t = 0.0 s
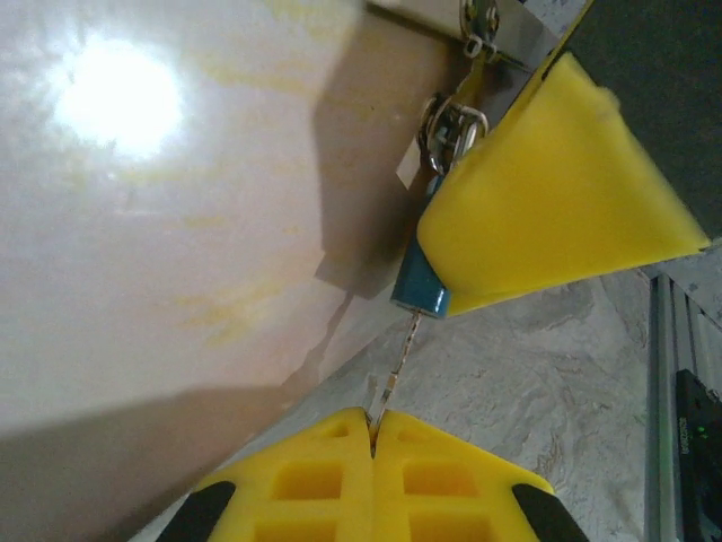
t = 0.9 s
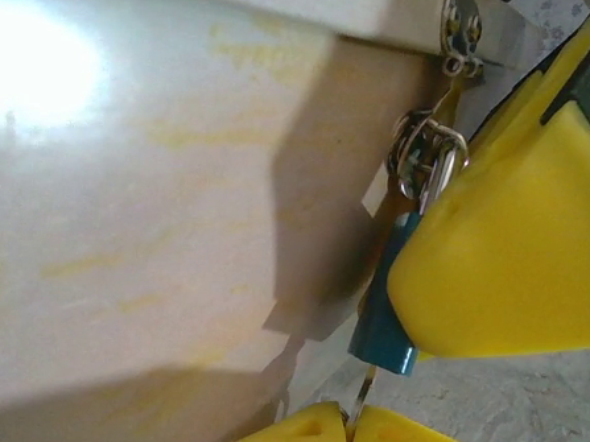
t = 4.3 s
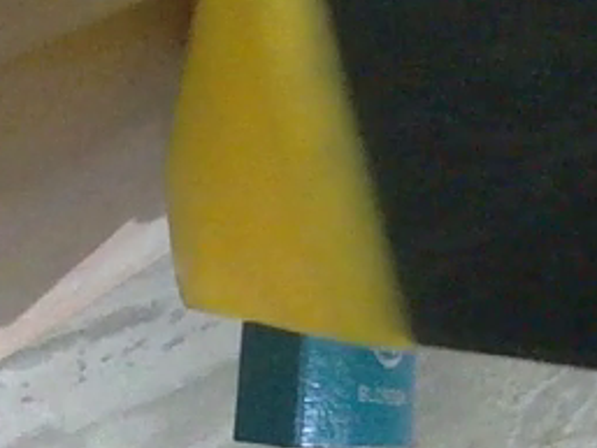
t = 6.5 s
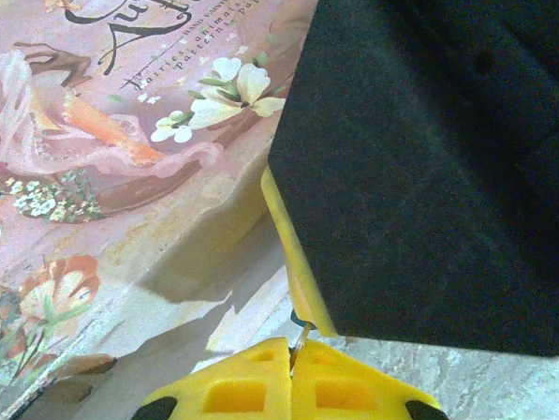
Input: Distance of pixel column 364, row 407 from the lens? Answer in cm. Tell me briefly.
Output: 6.5 centimeters or so.
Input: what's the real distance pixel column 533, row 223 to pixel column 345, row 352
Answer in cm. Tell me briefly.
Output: 11.5 centimeters or so.
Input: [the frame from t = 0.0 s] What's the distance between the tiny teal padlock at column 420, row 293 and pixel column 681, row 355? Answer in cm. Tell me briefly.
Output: That's roughly 53.4 centimeters.
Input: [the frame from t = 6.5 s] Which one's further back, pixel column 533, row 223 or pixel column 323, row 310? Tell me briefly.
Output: pixel column 323, row 310
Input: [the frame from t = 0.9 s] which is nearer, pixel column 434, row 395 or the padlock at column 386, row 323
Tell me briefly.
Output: The padlock at column 386, row 323, it seems.
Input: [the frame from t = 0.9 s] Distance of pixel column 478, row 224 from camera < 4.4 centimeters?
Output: No
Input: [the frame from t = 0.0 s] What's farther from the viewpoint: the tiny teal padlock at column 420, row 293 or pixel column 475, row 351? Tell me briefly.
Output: I think pixel column 475, row 351.
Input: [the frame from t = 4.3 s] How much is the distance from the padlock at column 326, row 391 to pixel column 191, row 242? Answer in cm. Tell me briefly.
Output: I get 1.9 centimeters.
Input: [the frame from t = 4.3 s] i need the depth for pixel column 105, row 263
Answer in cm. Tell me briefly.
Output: 12.0 centimeters or so.
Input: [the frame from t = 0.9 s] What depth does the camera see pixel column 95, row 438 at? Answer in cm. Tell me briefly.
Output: 5.4 centimeters, roughly.
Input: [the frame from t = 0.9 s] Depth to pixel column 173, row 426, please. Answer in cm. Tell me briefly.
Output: Roughly 6.4 centimeters from the viewpoint.
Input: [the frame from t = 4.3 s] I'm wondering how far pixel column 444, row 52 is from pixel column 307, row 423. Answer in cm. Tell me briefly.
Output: About 4.0 centimeters, straight-line.
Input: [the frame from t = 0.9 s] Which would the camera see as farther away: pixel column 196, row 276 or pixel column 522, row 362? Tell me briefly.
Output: I think pixel column 522, row 362.
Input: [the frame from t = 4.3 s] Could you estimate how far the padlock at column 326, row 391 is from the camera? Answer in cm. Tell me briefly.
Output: Close to 8.3 centimeters.
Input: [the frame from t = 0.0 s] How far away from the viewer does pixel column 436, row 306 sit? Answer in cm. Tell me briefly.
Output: 8.5 centimeters from the camera.
